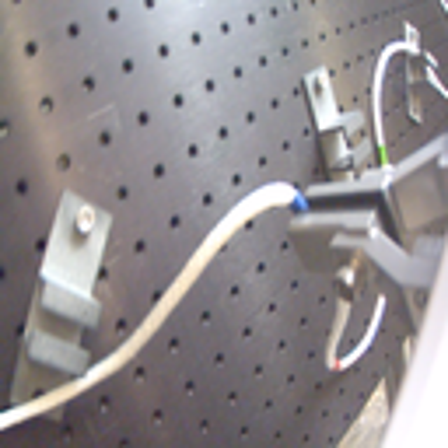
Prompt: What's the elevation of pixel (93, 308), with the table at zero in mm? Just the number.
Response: 28

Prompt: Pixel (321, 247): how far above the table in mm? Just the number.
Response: 107

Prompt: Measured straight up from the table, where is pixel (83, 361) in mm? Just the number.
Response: 28

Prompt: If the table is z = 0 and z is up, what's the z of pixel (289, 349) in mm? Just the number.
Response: 0

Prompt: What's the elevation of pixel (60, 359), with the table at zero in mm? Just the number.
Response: 28

